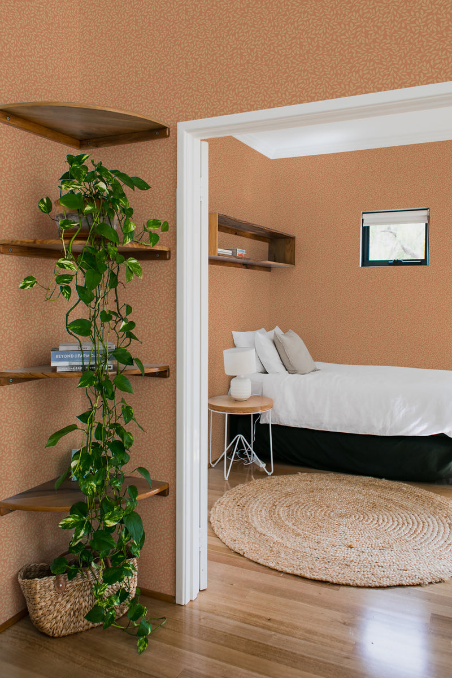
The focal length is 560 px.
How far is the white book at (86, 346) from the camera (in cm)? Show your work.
Opposite edges: (59, 346), (115, 345)
Physical size ~ 22.8 cm
Size in the image = sqrt((115 - 59)**2 + (346 - 345)**2) = 56 px
Depth = focal length * physical size / size in the image = 560 * 22.8 / 56 = 228.0 cm
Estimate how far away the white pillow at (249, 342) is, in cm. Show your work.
Opposite edges: (262, 328), (261, 373)
Physical size ~ 38.5 cm
Size in the image = sqrt((262 - 261)**2 + (373 - 328)**2) = 45 px
Depth = focal length * physical size / size in the image = 560 * 38.5 / 45 = 479.1 cm
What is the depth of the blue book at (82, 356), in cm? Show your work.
Opposite edges: (51, 358), (114, 358)
Physical size ~ 25.7 cm
Size in the image = 114 - 51 = 63 px
Depth = focal length * physical size / size in the image = 560 * 25.7 / 63 = 228.4 cm
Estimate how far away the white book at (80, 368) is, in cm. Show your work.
Opposite edges: (56, 369), (113, 366)
Physical size ~ 23.1 cm
Size in the image = sqrt((113 - 56)**2 + (369 - 366)**2) = 57 px
Depth = focal length * physical size / size in the image = 560 * 23.1 / 57 = 226.9 cm
